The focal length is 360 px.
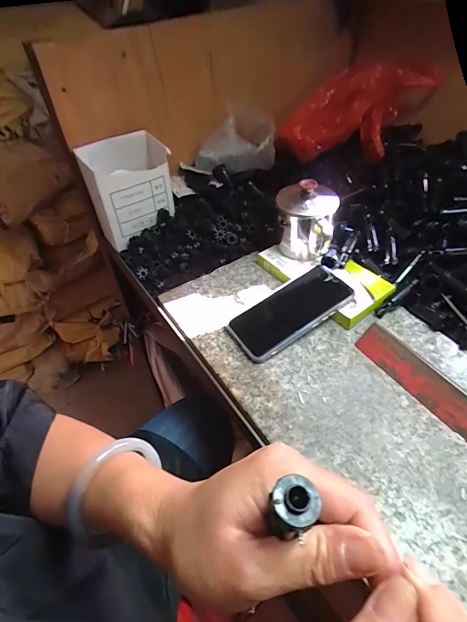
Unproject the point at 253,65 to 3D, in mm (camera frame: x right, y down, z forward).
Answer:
(38, -466, 673)

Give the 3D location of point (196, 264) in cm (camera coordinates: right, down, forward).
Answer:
(-6.0, -7.5, 58.0)

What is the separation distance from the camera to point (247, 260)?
1.872 feet

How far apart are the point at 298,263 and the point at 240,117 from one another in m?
0.43

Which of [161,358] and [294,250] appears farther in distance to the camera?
[161,358]

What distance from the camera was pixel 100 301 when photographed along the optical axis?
4.325ft

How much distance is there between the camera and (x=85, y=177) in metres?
0.49

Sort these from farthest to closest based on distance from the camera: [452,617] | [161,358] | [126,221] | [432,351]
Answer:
[161,358] → [126,221] → [432,351] → [452,617]

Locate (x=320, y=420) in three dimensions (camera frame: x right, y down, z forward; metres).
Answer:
(0.090, 0.115, 0.370)

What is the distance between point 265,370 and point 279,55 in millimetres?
623

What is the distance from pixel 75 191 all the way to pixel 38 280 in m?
0.28

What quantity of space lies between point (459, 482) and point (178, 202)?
54.0cm

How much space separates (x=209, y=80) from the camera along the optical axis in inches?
25.48

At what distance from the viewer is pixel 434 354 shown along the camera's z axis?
42.3 centimetres

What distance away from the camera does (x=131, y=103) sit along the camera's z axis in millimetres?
560

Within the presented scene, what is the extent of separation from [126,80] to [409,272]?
0.46m

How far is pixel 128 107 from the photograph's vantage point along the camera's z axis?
22.29 inches

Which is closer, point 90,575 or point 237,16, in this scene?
point 90,575

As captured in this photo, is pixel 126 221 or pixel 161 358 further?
pixel 161 358

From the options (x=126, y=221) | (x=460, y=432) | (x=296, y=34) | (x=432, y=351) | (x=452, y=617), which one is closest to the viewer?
(x=452, y=617)

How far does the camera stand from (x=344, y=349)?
434 mm

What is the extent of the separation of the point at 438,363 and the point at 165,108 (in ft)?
2.02

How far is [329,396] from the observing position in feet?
1.28
